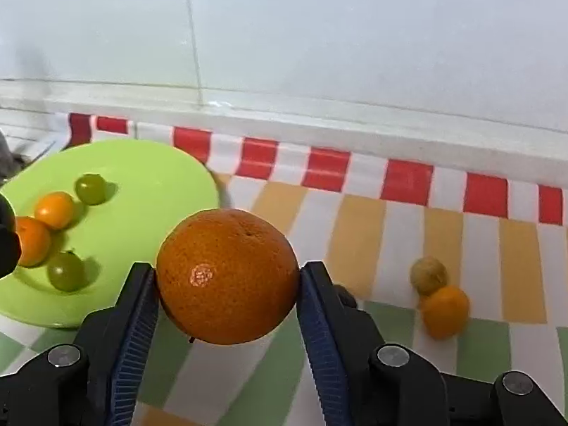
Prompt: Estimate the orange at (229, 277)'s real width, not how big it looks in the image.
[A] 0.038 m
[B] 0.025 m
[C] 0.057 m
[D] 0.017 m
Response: A

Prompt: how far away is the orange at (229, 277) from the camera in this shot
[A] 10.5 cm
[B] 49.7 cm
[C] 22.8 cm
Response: A

